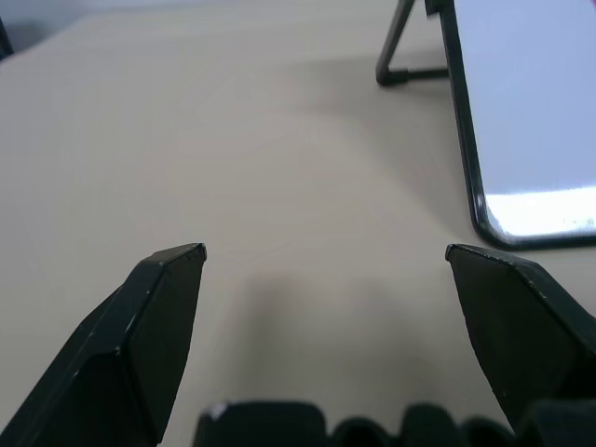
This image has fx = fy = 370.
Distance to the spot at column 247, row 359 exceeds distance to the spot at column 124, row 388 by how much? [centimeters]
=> 5.3 centimetres
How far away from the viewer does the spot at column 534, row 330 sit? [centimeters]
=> 6.7 centimetres
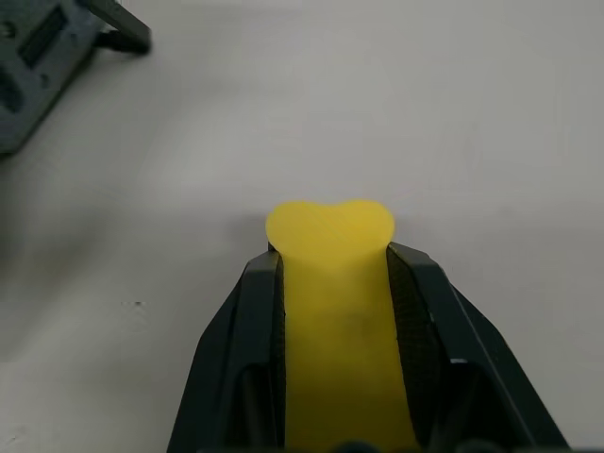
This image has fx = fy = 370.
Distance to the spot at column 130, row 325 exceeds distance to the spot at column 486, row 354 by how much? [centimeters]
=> 3.8 centimetres
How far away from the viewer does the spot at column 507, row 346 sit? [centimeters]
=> 6.4 centimetres
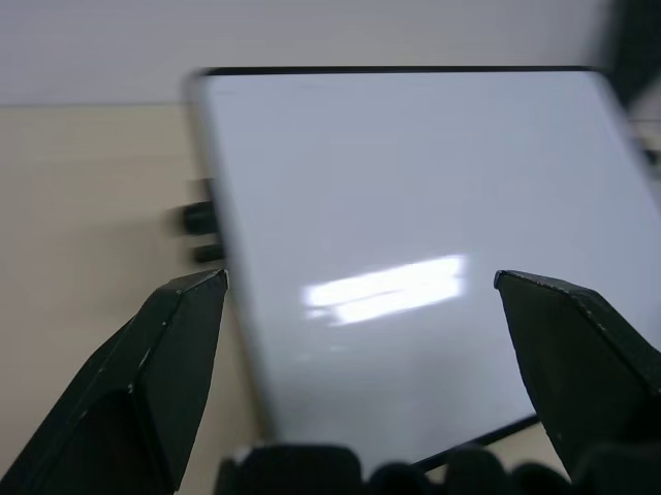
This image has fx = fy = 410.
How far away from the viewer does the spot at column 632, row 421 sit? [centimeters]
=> 6.1 centimetres
